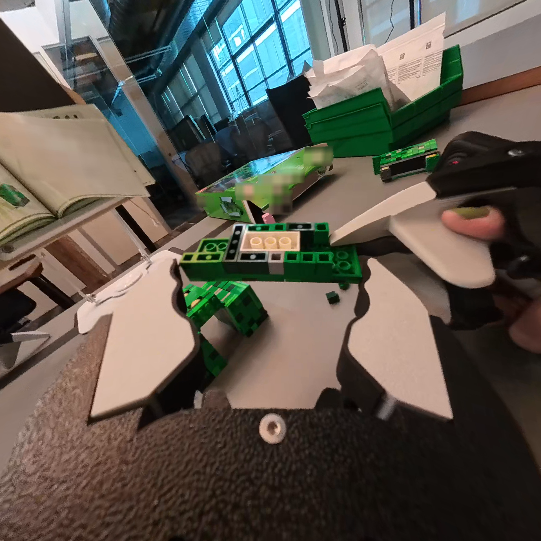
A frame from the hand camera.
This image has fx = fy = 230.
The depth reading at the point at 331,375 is 17.4 centimeters.
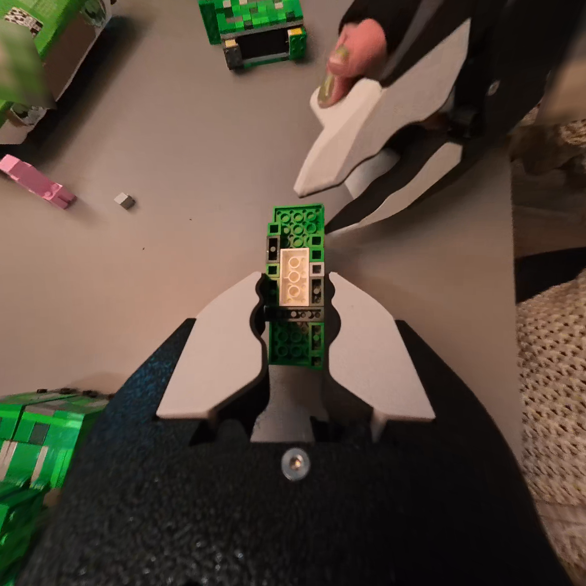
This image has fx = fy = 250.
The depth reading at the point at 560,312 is 20.0 centimeters.
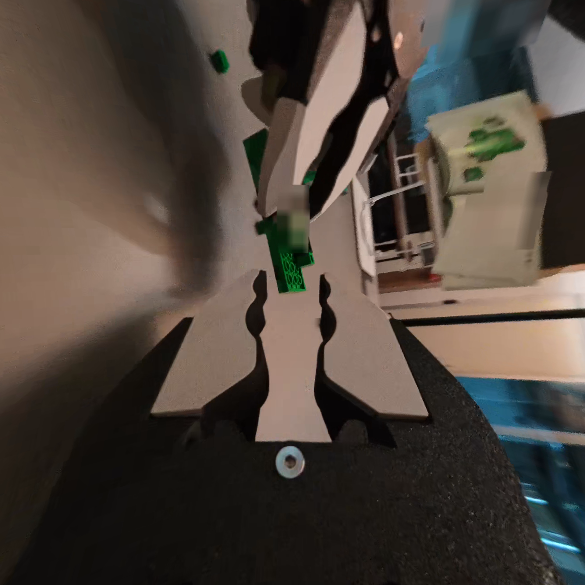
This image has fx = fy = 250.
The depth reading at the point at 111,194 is 11.3 centimeters.
